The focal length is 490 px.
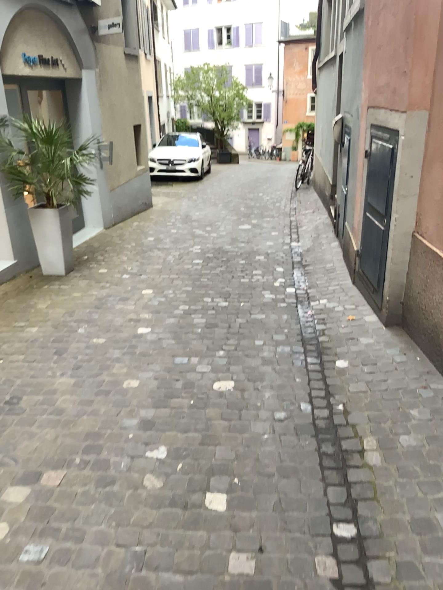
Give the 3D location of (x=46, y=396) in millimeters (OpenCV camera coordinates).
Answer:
(-988, 612, 2795)

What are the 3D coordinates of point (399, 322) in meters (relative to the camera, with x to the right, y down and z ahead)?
(1.27, 0.24, 3.51)

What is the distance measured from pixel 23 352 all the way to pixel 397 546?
2556 millimetres

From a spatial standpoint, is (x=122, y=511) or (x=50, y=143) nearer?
(x=122, y=511)

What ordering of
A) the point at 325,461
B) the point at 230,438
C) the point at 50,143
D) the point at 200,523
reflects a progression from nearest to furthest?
1. the point at 200,523
2. the point at 325,461
3. the point at 230,438
4. the point at 50,143

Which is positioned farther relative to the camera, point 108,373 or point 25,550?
point 108,373

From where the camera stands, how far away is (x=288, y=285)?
457cm

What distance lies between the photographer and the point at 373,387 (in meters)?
2.80

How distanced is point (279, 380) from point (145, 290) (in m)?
1.94

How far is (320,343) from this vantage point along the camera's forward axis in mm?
3420

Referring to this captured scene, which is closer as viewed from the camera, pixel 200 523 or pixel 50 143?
pixel 200 523

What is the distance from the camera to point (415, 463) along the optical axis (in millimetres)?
2182

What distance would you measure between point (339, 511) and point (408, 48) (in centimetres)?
275

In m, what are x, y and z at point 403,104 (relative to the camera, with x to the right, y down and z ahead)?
(1.18, -1.19, 3.17)

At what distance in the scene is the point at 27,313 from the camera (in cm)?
400

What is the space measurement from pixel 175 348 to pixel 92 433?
1.05 m

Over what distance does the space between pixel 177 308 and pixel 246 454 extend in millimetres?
1939

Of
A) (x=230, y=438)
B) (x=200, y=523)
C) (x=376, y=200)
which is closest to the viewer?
(x=200, y=523)

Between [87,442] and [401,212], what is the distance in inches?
93.9

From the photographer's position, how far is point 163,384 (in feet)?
9.62

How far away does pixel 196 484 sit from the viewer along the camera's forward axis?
2123 millimetres

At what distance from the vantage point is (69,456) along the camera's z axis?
2.30 meters

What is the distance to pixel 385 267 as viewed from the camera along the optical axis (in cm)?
344
